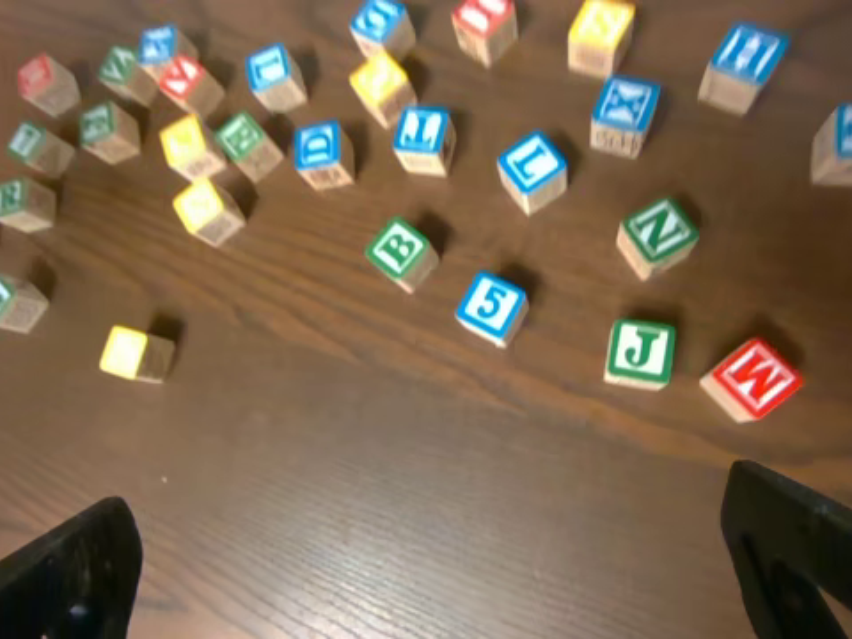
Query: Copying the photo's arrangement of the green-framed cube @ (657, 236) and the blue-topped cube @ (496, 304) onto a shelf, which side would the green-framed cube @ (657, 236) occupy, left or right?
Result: right
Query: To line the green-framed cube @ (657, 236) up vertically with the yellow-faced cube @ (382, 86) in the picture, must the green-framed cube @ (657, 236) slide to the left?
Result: yes
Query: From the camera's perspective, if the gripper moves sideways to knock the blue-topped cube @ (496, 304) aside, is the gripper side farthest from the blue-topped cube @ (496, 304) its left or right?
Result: left
